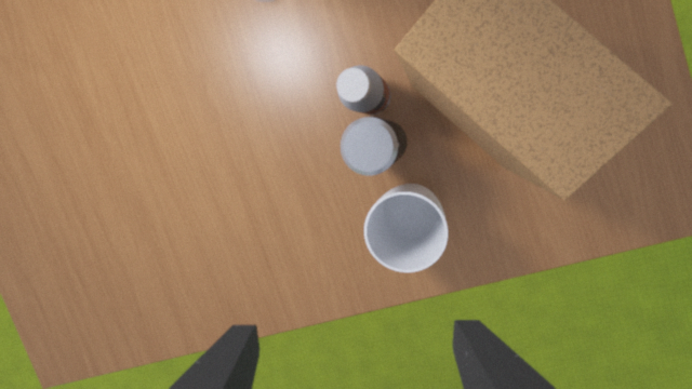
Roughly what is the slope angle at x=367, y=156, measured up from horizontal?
0 deg
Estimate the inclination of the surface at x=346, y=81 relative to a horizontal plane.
0 deg
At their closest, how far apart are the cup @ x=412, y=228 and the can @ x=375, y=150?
24 millimetres
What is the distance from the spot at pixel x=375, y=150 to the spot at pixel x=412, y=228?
164 millimetres
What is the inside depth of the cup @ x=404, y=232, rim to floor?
99 millimetres
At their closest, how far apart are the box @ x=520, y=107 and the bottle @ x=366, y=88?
26 millimetres
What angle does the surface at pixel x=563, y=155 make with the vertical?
90 deg
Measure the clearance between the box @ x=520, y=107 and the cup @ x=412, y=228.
71 millimetres
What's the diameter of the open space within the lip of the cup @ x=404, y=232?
77 millimetres
